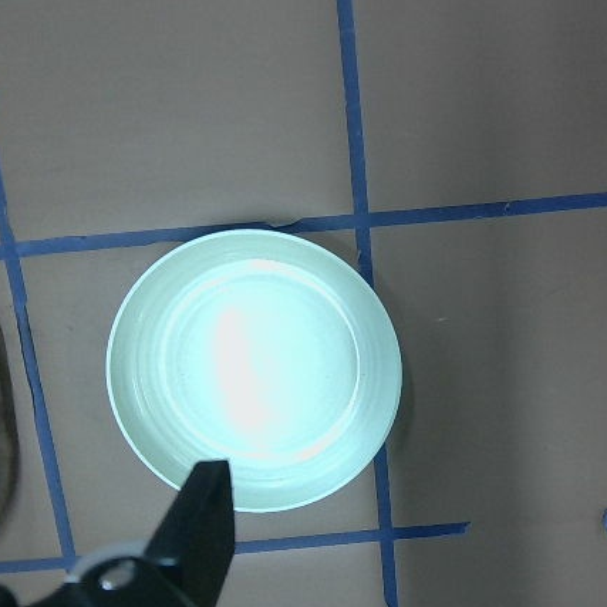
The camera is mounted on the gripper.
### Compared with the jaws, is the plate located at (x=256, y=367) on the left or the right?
Left.

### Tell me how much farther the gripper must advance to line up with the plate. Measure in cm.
30.0 centimetres.

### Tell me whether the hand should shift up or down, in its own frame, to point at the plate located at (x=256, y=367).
Down.

